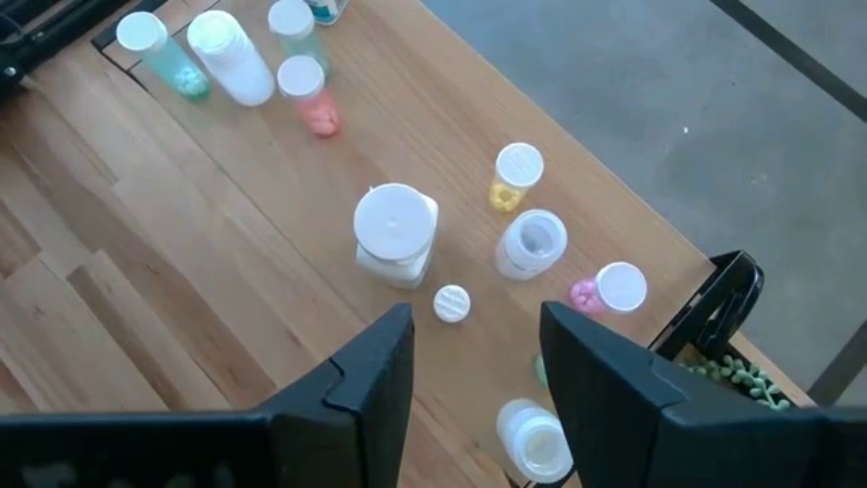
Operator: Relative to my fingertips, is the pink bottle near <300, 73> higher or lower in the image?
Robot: higher
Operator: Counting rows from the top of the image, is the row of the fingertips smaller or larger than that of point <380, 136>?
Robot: larger
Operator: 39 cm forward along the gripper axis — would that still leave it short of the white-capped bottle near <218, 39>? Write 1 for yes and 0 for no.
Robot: 0
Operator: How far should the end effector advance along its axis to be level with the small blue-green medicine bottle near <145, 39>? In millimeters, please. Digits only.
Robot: 194
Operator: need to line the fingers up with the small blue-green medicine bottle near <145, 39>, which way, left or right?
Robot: left
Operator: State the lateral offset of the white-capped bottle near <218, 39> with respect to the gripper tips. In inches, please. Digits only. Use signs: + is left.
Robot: 5.7
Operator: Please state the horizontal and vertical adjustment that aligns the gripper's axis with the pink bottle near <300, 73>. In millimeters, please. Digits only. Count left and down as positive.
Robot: (96, -59)
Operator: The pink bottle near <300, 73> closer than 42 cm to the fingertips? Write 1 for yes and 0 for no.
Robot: 1
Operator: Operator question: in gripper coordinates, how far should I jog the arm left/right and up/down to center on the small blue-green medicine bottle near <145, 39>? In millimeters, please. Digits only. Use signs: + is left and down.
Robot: (192, -79)
